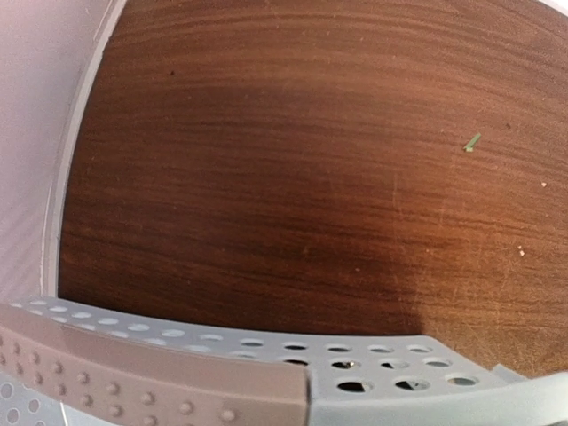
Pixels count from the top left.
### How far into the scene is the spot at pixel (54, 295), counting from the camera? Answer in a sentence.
It's about 12.3 centimetres away.

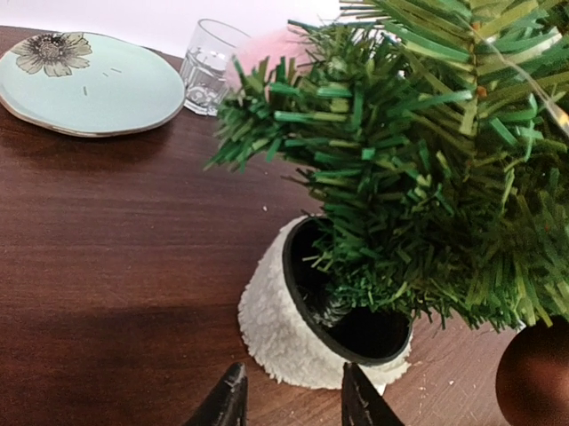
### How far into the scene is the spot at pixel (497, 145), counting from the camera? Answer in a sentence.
It's about 6.1 centimetres away.

